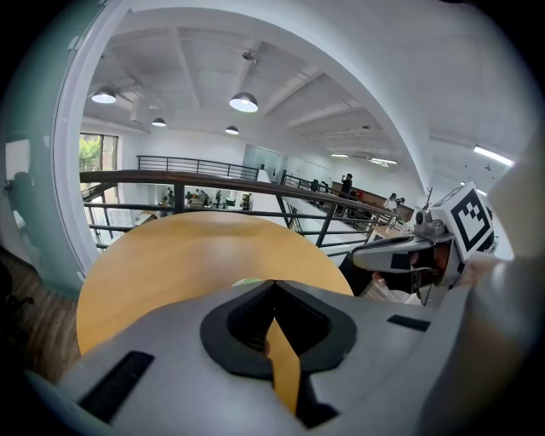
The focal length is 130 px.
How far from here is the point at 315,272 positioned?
1.639ft

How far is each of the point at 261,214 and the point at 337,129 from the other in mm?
5840

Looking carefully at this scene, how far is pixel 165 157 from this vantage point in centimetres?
444.6

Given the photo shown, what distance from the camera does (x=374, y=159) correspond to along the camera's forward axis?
4.785 metres

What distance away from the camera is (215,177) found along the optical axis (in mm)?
777

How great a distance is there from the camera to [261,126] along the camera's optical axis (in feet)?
18.585

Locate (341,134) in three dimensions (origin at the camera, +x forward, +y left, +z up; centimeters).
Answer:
(469.7, -305.8, 365.1)

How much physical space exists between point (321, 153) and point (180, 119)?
308.83 inches

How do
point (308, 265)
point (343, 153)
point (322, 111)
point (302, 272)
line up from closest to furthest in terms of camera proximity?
1. point (302, 272)
2. point (308, 265)
3. point (322, 111)
4. point (343, 153)

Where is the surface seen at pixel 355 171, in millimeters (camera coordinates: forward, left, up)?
(6052, -4497, 2493)

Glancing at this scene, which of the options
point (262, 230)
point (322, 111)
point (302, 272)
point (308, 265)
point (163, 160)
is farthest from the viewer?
point (163, 160)

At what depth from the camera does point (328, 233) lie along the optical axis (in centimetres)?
145.4

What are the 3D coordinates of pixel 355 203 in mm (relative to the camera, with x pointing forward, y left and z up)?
(1407, -1012, 164)

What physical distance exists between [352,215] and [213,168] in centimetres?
651.8

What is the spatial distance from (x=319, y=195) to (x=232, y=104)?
7.789 feet

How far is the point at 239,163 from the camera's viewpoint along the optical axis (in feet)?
20.928

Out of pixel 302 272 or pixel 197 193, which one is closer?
pixel 302 272

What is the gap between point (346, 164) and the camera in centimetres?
643.1

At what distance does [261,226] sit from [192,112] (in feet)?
22.206

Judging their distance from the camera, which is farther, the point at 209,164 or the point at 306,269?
the point at 209,164

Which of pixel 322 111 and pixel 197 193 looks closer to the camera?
pixel 322 111

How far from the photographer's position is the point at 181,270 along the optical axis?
35.4cm

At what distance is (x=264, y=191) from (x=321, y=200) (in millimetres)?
582
